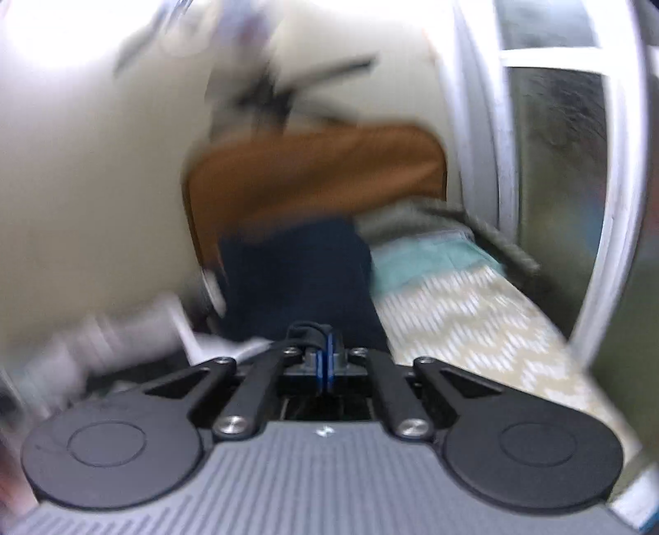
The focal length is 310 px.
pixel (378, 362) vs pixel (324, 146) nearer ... Pixel (378, 362)
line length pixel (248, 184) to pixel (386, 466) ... 36.7 centimetres
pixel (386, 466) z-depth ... 4.7 centimetres
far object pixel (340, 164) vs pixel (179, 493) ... Pixel (340, 164)
